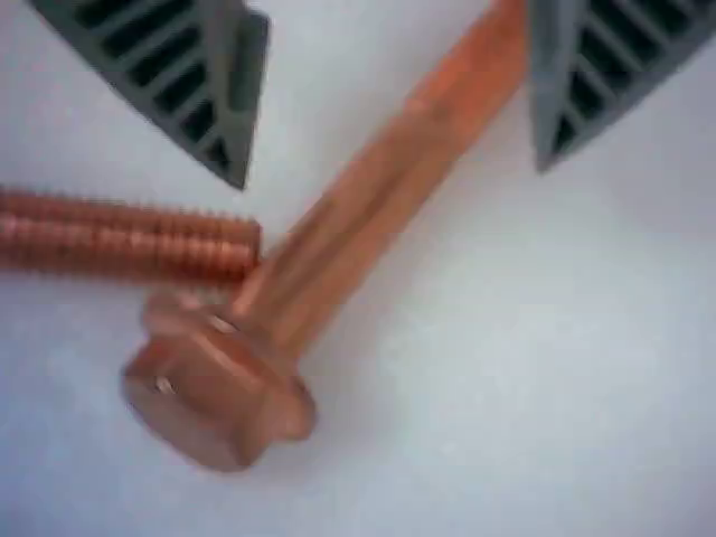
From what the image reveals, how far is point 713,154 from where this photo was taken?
0.369ft

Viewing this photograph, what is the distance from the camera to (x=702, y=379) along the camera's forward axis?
0.134m

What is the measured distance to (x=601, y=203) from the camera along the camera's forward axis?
118 millimetres

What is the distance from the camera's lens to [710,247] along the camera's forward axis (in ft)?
0.394

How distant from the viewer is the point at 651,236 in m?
0.120

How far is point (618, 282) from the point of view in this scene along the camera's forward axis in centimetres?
12.6

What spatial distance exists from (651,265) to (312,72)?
9.2 cm

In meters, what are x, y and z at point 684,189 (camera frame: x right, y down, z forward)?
(0.077, -0.016, 0.116)

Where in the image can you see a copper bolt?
(369,214)

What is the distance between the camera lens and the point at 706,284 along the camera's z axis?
0.406ft

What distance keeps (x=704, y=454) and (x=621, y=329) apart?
50mm

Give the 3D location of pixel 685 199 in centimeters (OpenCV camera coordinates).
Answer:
(7.7, -1.4, 11.6)

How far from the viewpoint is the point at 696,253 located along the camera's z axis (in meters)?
0.121

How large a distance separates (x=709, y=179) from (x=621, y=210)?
0.064 ft
